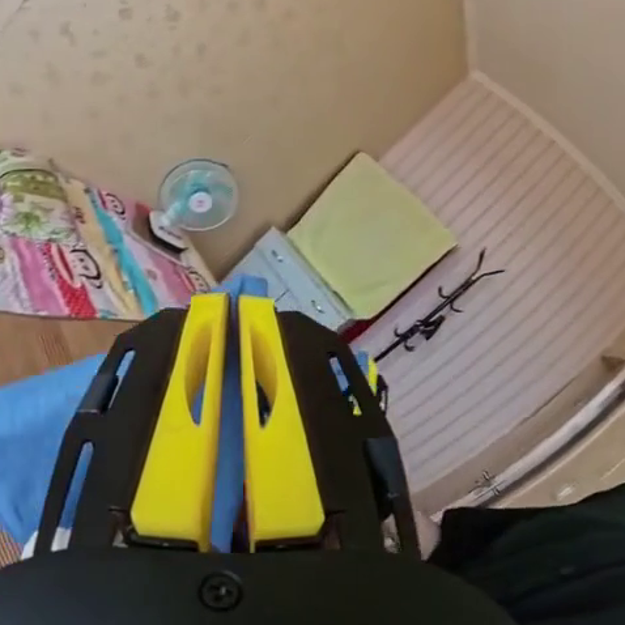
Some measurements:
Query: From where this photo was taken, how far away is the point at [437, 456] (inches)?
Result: Depth: 116.7 in.
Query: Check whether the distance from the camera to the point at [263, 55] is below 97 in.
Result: Yes.
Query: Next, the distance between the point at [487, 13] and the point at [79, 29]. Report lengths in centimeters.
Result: That's roughly 300.8 cm.
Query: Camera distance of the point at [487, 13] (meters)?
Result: Somewhere near 2.268 m.
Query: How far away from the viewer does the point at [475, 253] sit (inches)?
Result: 119.8 in from the camera.
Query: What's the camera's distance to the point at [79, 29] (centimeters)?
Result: The point at [79, 29] sits about 97.2 cm away.
